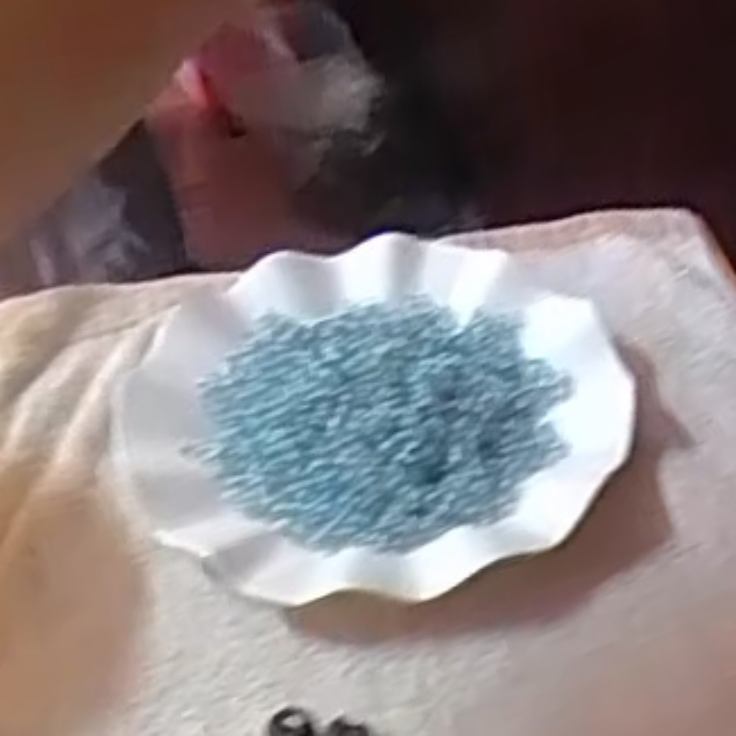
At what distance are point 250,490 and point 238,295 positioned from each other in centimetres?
10.7

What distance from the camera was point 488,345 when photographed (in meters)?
0.511

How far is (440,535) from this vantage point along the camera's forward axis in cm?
45.0

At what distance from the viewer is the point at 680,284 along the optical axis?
1.836 feet

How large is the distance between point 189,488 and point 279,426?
0.039m

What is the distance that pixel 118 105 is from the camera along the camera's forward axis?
0.291 m

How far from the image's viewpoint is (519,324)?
1.709 ft

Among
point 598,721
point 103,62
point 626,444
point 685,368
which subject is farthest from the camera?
point 685,368

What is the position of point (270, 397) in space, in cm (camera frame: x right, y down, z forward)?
(-3.6, 1.1, 49.0)

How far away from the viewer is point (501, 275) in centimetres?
54.2

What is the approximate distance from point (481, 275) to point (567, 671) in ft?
0.602

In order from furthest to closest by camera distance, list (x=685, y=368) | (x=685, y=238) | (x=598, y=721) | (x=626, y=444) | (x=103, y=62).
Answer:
(x=685, y=238), (x=685, y=368), (x=626, y=444), (x=598, y=721), (x=103, y=62)

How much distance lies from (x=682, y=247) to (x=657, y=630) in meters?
0.205

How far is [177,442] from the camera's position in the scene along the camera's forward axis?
1.610 feet

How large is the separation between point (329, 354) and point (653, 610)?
0.149 m

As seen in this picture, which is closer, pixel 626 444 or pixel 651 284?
pixel 626 444

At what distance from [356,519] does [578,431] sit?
8.8 centimetres

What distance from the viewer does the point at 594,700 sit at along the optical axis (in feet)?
1.340

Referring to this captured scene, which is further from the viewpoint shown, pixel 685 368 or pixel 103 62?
pixel 685 368

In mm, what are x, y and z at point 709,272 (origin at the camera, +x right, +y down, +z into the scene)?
(144, -40, 564)

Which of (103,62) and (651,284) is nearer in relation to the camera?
(103,62)

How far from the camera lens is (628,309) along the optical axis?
0.553m

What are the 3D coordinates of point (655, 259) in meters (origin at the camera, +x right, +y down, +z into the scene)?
(0.123, -0.046, 0.573)
